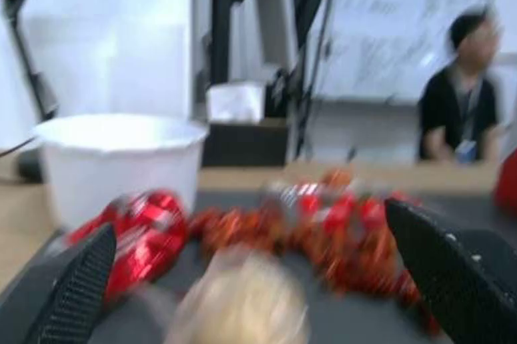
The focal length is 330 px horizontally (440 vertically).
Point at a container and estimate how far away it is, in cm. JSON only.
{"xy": [102, 157], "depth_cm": 37.0}
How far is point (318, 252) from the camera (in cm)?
35.1
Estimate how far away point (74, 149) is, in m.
0.370
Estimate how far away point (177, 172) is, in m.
0.421
